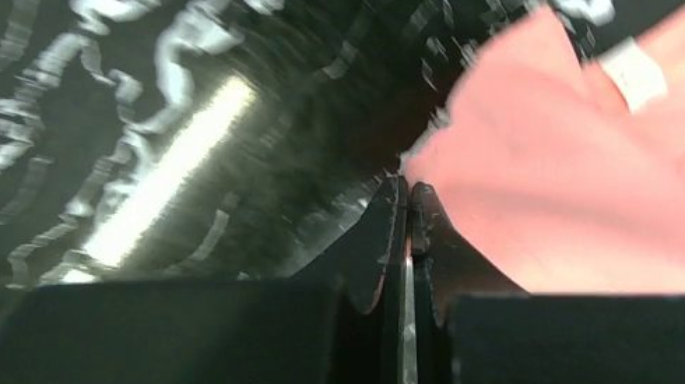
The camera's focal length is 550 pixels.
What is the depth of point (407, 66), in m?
0.272
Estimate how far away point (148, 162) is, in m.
0.249
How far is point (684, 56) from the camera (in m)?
0.288
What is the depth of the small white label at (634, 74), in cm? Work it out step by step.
True span ~ 3.4 cm
Edges: (617, 47), (651, 99)
Span in the image = sqrt((651 - 617)**2 + (99 - 47)**2) = 62 px
Distance = focal length * true span / span in the image = 550 * 3.4 / 62 = 30.2 cm
